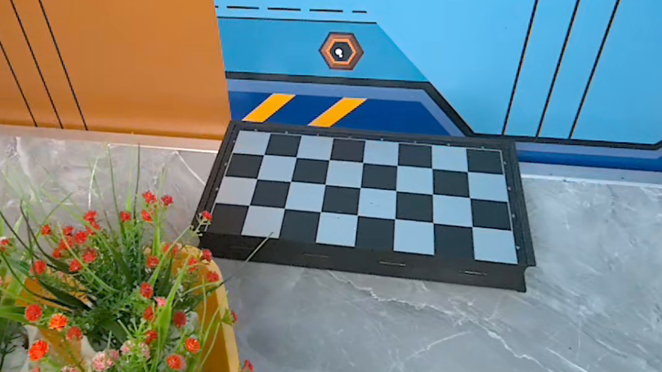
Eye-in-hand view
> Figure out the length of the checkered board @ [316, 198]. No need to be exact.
0.31 m.
